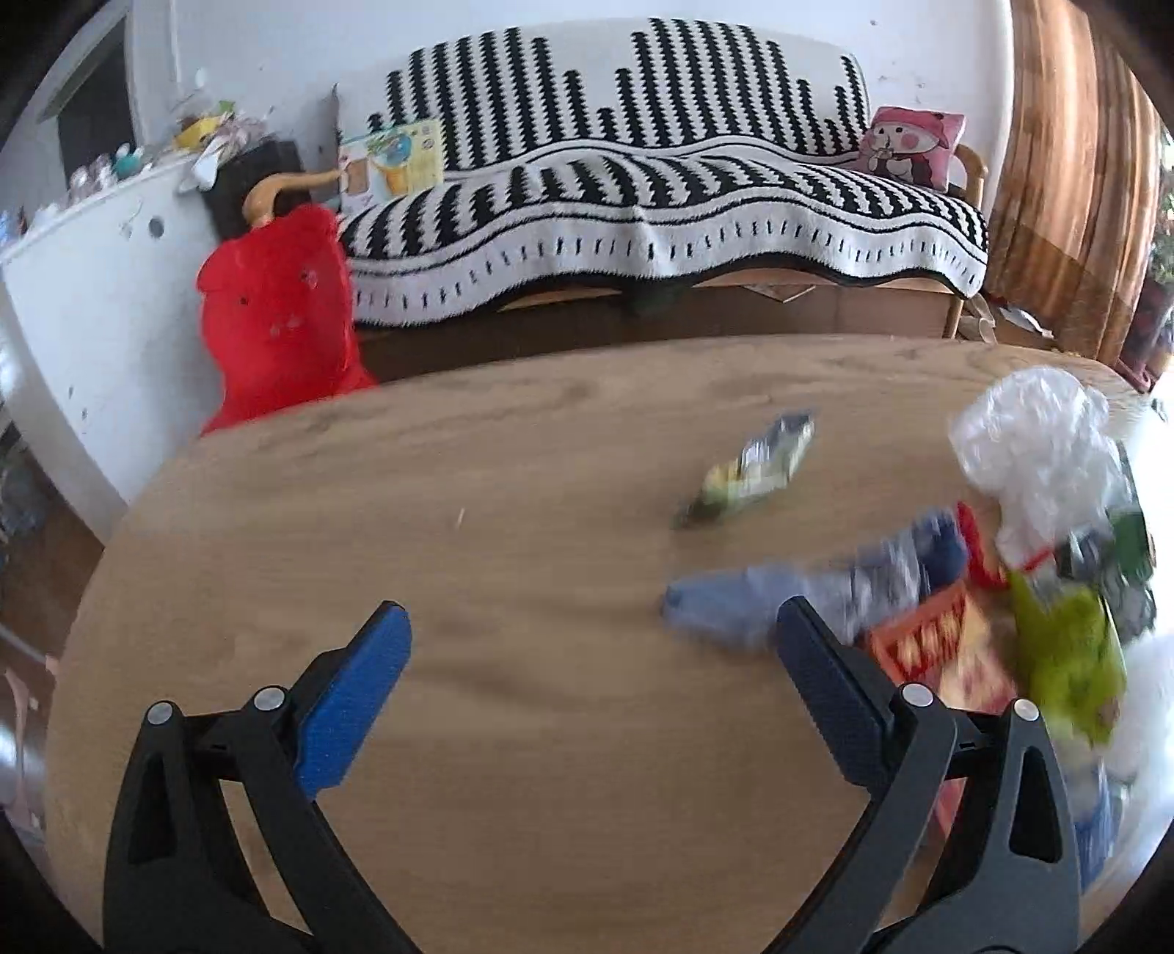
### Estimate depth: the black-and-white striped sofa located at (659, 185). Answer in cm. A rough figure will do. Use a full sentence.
In camera coordinates, the black-and-white striped sofa located at (659, 185) has a depth of 64cm.

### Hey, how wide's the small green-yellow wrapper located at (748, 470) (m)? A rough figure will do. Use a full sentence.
Side to side, the width of the small green-yellow wrapper located at (748, 470) is about 0.02m.

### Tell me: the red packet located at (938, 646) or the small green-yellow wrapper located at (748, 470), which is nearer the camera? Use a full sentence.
For the red packet located at (938, 646) versus the small green-yellow wrapper located at (748, 470), closer to the camera is the red packet.

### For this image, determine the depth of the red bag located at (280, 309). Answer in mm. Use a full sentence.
Measured from the camera, the red bag located at (280, 309) is 598mm away.

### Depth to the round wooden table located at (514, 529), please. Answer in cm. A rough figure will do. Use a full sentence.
The round wooden table located at (514, 529) sits 20cm from the camera.

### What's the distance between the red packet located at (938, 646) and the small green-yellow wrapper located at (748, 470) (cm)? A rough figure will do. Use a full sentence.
The vector from the red packet located at (938, 646) to the small green-yellow wrapper located at (748, 470) has a length of 11cm.

